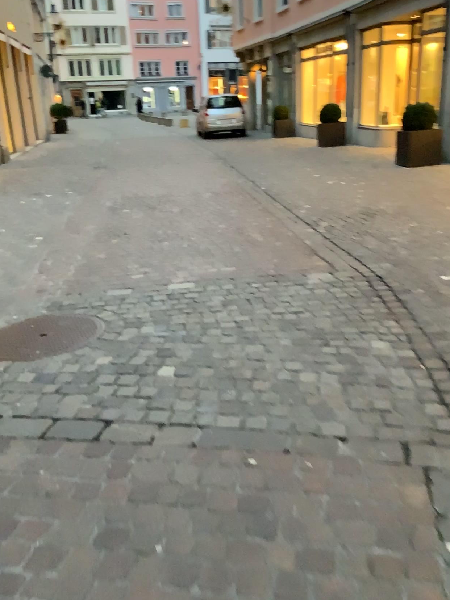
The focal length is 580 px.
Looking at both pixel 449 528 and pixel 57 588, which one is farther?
pixel 449 528

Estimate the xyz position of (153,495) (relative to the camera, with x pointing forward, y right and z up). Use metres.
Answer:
(1.94, -0.24, -0.66)

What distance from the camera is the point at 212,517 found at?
5.98ft

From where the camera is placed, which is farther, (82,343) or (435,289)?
(435,289)

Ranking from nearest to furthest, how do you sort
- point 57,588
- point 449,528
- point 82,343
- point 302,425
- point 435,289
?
point 57,588 → point 449,528 → point 302,425 → point 82,343 → point 435,289

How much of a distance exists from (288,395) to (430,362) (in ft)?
2.59

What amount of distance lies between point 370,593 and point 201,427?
3.27 feet

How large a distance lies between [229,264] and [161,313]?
1.05 m

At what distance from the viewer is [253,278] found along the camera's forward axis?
4.23 m

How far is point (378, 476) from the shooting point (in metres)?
2.00

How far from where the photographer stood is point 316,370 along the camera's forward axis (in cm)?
279

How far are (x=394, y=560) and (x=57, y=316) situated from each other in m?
2.69

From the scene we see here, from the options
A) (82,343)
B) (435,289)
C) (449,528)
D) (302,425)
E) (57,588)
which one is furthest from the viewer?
(435,289)

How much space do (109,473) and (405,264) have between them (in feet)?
9.96

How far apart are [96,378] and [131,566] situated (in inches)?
51.3

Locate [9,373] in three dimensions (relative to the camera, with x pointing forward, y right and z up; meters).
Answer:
(2.98, -1.11, -0.38)

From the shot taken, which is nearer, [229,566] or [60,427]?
[229,566]

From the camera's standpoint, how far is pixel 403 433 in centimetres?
226

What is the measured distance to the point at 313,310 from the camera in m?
3.55

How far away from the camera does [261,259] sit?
4617mm

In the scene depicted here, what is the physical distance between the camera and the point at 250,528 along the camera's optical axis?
5.80ft

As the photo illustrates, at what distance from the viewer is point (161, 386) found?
2.71m

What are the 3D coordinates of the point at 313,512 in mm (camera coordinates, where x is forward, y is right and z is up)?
(1827, 281, -675)
